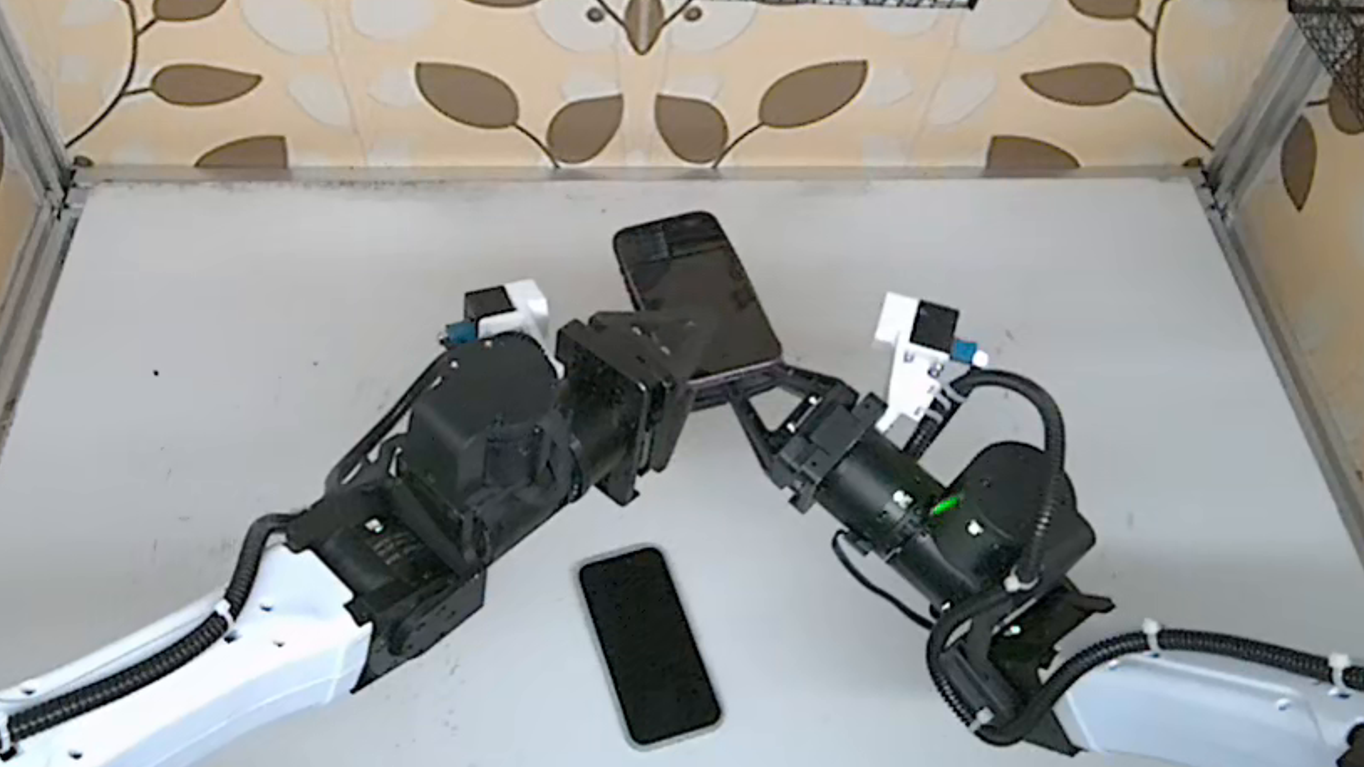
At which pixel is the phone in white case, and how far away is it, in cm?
(652, 655), 90.3 cm
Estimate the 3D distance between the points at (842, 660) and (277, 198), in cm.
68.9
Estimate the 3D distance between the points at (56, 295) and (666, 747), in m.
0.694
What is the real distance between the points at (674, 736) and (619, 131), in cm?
59.7
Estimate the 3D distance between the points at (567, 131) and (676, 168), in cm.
12.2
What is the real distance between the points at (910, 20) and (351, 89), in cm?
52.6
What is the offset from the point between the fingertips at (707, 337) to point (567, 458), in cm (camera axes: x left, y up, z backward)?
8.5, -6.0, 10.0
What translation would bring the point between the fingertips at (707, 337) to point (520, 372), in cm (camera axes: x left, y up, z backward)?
10.7, -1.2, 16.4
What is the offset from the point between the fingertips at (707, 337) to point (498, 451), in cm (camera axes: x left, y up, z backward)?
11.7, -4.8, 17.1
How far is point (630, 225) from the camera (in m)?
0.825
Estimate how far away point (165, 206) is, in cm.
122.2
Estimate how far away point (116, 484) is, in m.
1.017
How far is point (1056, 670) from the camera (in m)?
0.623
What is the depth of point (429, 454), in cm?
57.2
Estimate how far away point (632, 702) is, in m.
0.884
